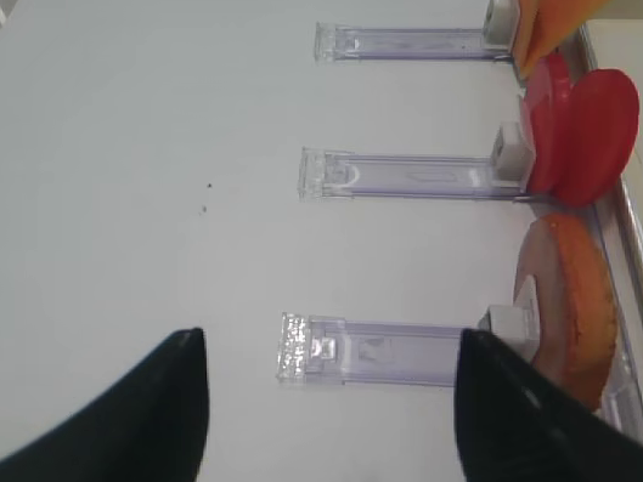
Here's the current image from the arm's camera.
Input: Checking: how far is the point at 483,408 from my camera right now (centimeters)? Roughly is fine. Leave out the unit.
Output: 10
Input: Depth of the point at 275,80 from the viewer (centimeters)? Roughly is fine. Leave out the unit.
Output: 46
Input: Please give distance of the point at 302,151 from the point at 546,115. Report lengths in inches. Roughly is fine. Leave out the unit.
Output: 6
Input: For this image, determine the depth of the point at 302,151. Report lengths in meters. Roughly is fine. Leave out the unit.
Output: 0.42
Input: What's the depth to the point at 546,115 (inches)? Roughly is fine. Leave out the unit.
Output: 13
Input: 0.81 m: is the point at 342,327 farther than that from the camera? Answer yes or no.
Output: No
